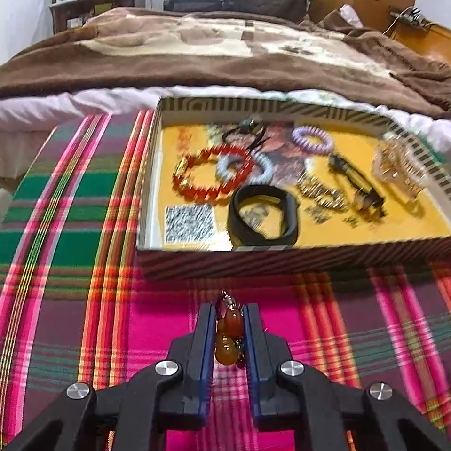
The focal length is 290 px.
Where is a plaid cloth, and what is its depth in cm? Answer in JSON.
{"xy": [63, 309], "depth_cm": 16.6}
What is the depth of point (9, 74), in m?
0.44
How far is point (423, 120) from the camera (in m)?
0.63
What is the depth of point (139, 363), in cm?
15.2
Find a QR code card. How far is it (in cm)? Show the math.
Pixel: (185, 222)
Endpoints: (164, 224), (215, 223)
Span in pixels = √((215 - 164)² + (224 - 223)²) = 51 px
True span ≈ 4.0 cm
Depth = focal length · true span / span in pixels = 290 · 4.0 / 51 = 22.7 cm
